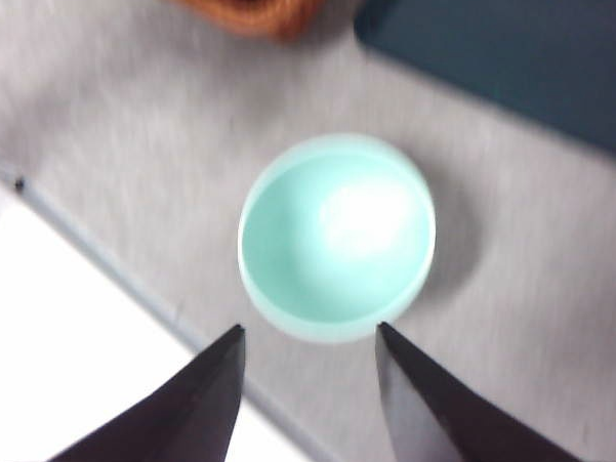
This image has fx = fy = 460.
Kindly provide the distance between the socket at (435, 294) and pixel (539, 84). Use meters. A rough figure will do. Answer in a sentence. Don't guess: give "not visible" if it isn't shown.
not visible
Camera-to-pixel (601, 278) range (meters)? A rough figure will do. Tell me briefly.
About 0.27 m.
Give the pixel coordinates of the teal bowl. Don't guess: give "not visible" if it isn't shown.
(336, 235)
